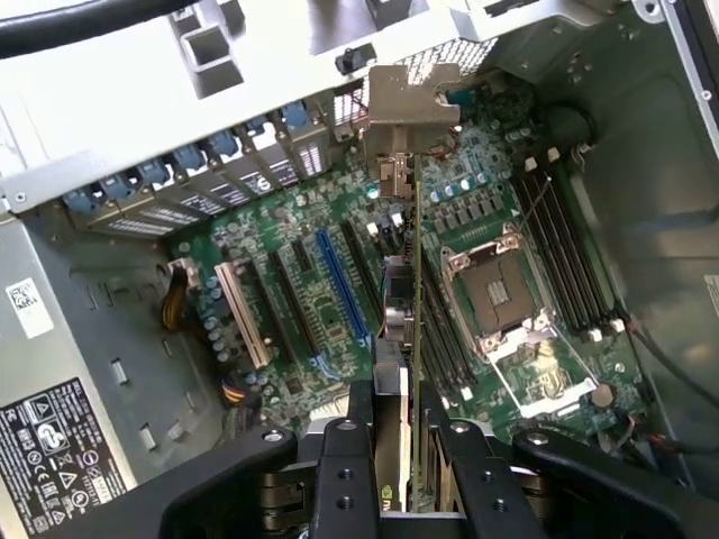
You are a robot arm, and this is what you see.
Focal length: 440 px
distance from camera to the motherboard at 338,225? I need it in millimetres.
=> Roughly 354 mm from the viewpoint.
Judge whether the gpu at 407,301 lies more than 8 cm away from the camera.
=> Yes
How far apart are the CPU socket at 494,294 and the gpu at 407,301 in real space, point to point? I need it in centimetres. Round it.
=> They're about 23 cm apart.
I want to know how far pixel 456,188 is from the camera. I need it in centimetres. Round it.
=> Around 36 cm.
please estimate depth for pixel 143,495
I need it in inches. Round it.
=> 3 in or so.
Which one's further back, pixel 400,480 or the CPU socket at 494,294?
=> The CPU socket at 494,294 is the more distant one.
